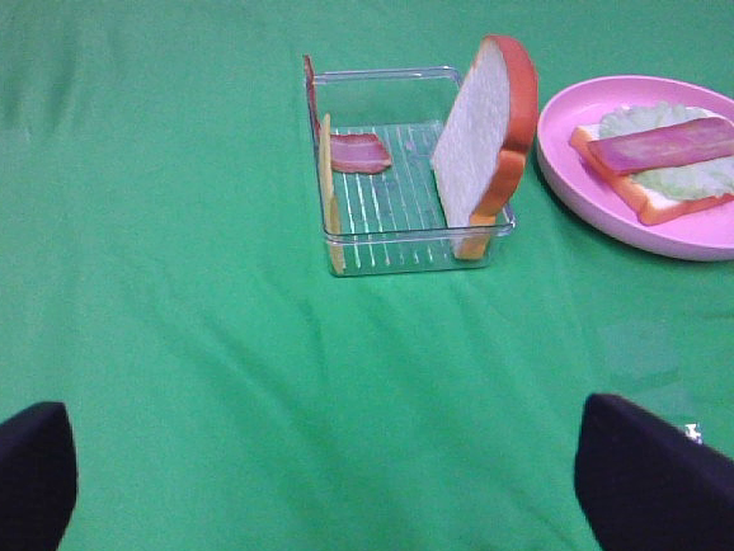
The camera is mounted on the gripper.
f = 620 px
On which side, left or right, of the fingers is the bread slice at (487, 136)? right
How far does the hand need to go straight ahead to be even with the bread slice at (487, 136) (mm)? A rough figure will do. around 320 mm
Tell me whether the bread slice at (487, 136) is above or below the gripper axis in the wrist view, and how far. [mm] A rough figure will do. 11 mm up
